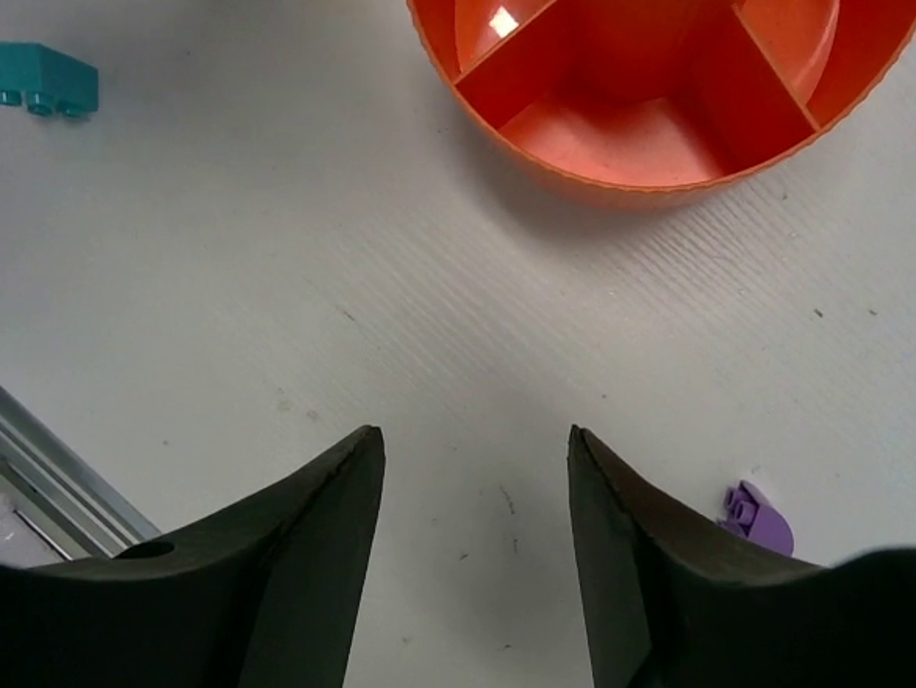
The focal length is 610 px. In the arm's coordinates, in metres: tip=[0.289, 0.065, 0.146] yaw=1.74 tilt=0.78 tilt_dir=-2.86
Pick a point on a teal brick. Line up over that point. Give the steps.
Teal brick: pixel (47, 78)
Going straight down, the gripper lands at: (518, 376)
Offset right in the image ≈ -0.202 m
Offset up in the image ≈ 0.127 m
Image right, in the arm's axes = (cos(yaw), sin(yaw)) = (cos(1.74), sin(1.74)) = (-0.168, 0.986)
Image up, in the arm's axes = (-sin(yaw), cos(yaw)) = (-0.986, -0.168)
Move = offset right · image right + offset up · image up = -0.202 · (-0.168, 0.986) + 0.127 · (-0.986, -0.168) = (-0.091, -0.221) m
Target = tip + move = (0.289, 0.065) + (-0.091, -0.221) = (0.198, -0.156) m
Distance to move = √((-0.091)² + (-0.221)²) = 0.239 m
Lined up already (within 0.02 m)? 0.239 ≥ 0.02, so no
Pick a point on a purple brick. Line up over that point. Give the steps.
Purple brick: pixel (757, 516)
Going straight down, the gripper lands at: (518, 376)
Offset right in the image ≈ 0.101 m
Offset up in the image ≈ -0.052 m
Image right, in the arm's axes = (cos(yaw), sin(yaw)) = (cos(1.74), sin(1.74)) = (-0.168, 0.986)
Image up, in the arm's axes = (-sin(yaw), cos(yaw)) = (-0.986, -0.168)
Move = offset right · image right + offset up · image up = 0.101 · (-0.168, 0.986) + (-0.052) · (-0.986, -0.168) = (0.034, 0.108) m
Target = tip + move = (0.289, 0.065) + (0.034, 0.108) = (0.323, 0.173) m
Distance to move = √(0.034² + 0.108²) = 0.113 m
Lined up already (within 0.02 m)? 0.113 ≥ 0.02, so no
